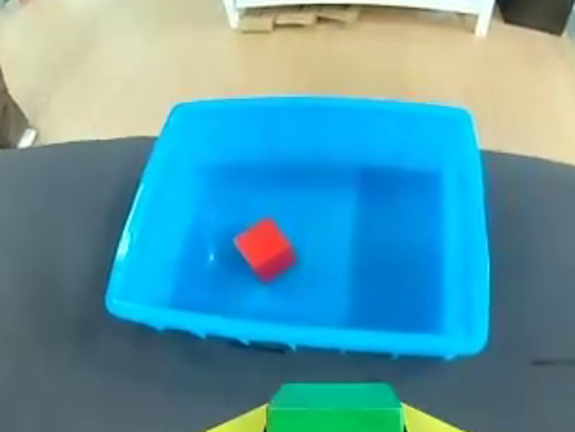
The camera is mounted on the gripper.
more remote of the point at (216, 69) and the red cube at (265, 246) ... point at (216, 69)
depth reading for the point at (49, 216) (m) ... 0.365
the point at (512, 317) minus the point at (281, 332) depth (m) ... 0.046
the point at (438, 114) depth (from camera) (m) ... 0.253
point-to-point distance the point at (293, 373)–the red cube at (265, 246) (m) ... 0.089
